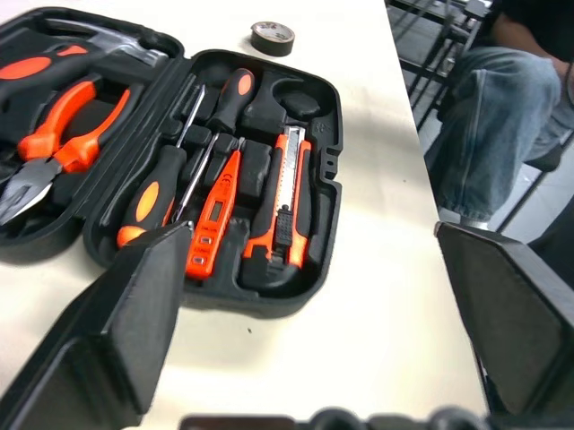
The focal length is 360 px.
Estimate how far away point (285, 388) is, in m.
0.181
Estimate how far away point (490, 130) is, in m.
0.872
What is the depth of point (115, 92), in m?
0.278
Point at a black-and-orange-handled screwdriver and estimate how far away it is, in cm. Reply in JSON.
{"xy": [273, 254], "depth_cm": 21.6}
